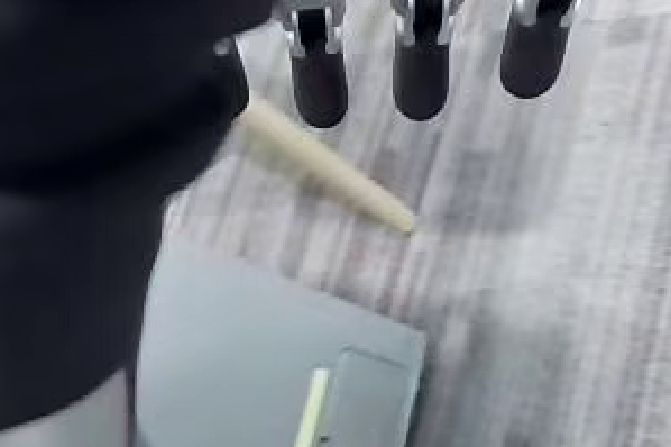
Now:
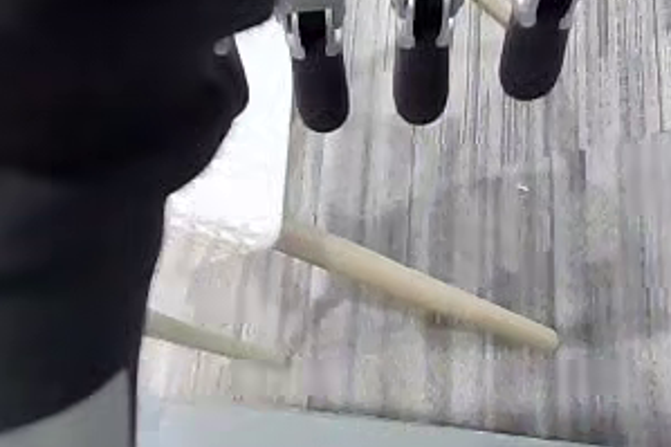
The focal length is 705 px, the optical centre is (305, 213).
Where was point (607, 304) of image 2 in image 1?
[474, 195]
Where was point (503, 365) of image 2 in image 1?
[358, 240]
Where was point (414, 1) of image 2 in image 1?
on the gripper
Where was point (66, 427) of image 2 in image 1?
on the gripper
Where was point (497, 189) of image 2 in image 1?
hidden
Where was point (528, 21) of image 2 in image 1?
on the gripper
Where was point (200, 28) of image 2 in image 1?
on the gripper
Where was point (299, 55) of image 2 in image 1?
on the gripper
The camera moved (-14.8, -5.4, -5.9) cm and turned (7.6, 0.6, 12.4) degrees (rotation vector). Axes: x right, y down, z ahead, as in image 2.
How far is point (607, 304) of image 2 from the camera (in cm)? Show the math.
In image 1: (474, 195)
Lens distortion: small
Corrected for the turn = (474, 195) rotated by (-7.6, -0.6, -12.4) degrees = (469, 253)
Parallax in x = 469 − 607 = -138 px
Pixels from centre = 469 − 305 = 164 px
Depth = (focal length × move right − pixels from centre × move ahead) ÷ parallax = (705 × (-14.8) − 164 × (-5.9)) ÷ (-138) = (-10434 − (-967.6)) ÷ (-138) = -9466.4 ÷ (-138) = 68.6 cm
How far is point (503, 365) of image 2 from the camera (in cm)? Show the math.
In image 1: (358, 240)
Lens distortion: small
Corrected for the turn = (358, 240) rotated by (-7.6, -0.6, -12.4) degrees = (366, 322)
Parallax in x = 366 − 503 = -137 px
Pixels from centre = 366 − 305 = 61 px
Depth = (focal length × move right − pixels from centre × move ahead) ÷ parallax = (705 × (-14.8) − 61 × (-5.9)) ÷ (-137) = (-10434 − (-359.9)) ÷ (-137) = -10074.1 ÷ (-137) = 73.5 cm
